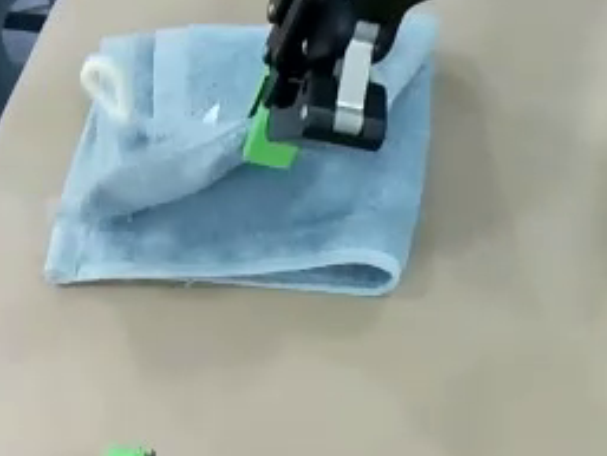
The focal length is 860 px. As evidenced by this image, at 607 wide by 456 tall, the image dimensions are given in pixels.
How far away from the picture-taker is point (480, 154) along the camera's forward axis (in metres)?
0.45

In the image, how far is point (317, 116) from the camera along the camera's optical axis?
27.6cm

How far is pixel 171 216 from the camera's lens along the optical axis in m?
0.44

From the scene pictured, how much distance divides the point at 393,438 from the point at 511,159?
6.68 inches

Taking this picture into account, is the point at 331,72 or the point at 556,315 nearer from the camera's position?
the point at 331,72

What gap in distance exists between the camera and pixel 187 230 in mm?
432

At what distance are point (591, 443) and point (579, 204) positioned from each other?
0.433 feet

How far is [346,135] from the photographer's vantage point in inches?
11.01

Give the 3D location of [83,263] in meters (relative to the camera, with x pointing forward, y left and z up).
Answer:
(0.425, 0.112, -0.018)

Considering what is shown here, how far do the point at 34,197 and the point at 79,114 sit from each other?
6.0cm

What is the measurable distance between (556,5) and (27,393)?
38.7cm

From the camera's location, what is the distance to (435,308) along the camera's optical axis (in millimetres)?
404

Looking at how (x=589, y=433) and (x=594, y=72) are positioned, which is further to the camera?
(x=594, y=72)

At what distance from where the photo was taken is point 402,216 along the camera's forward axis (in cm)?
42.1

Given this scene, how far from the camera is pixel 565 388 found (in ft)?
1.24

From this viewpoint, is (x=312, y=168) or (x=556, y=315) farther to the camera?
(x=312, y=168)

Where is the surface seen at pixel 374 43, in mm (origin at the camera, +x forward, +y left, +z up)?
(276, -23, 60)
